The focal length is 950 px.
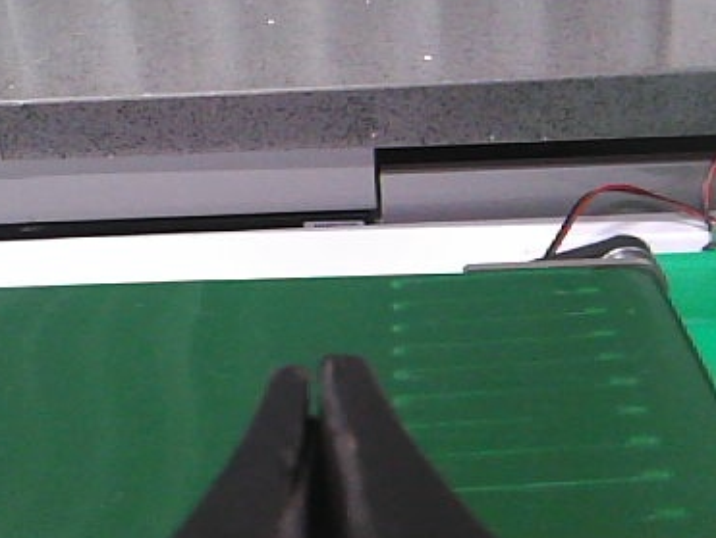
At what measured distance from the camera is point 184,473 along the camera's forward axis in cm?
29.8

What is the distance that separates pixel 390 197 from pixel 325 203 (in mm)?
41

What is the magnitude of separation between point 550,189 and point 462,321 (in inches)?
9.44

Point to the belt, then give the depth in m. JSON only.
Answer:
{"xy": [87, 411], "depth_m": 0.328}

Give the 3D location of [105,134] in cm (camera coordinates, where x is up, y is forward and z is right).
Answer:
(8.0, 55.2, -15.0)

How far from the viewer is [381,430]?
0.315ft

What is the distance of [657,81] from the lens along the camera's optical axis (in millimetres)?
527

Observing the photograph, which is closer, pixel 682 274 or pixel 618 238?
pixel 618 238

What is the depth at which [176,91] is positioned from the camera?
0.547 metres

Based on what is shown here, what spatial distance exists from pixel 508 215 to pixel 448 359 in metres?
0.263

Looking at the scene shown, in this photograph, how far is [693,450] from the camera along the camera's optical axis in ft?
0.975

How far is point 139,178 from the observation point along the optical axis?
0.585 metres

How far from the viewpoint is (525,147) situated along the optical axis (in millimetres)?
570

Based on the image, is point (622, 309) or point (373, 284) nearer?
point (622, 309)

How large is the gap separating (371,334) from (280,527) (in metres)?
0.282

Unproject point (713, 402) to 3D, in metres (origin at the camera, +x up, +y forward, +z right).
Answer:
(-0.042, 0.318, 0.113)

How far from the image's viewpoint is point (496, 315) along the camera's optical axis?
0.366 m

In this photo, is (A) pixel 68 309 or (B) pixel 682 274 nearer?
(A) pixel 68 309
